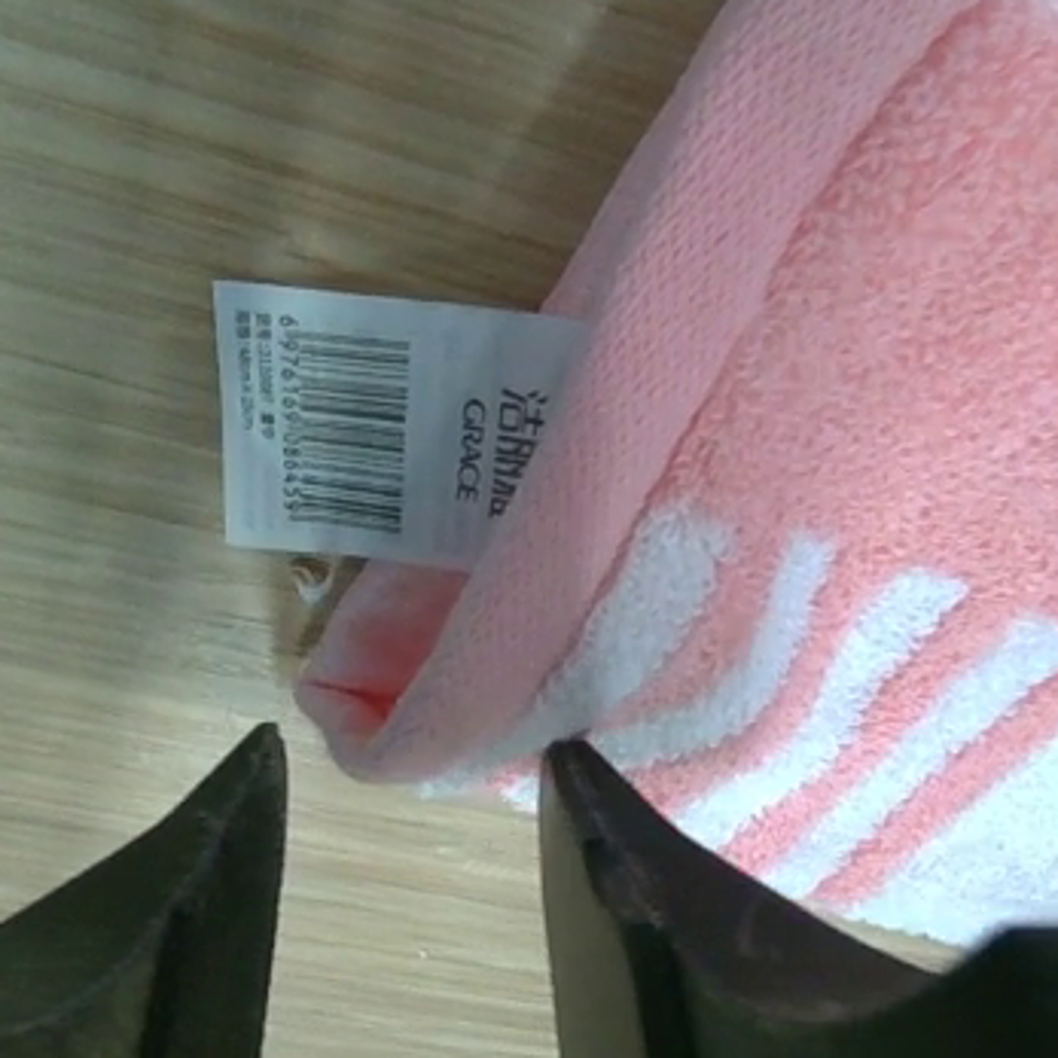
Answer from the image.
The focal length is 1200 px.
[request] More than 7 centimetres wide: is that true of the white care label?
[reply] No
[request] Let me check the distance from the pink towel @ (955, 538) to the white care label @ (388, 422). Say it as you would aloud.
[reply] Six centimetres
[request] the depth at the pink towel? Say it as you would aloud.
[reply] Thirteen centimetres
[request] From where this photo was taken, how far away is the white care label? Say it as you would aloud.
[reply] Thirteen centimetres
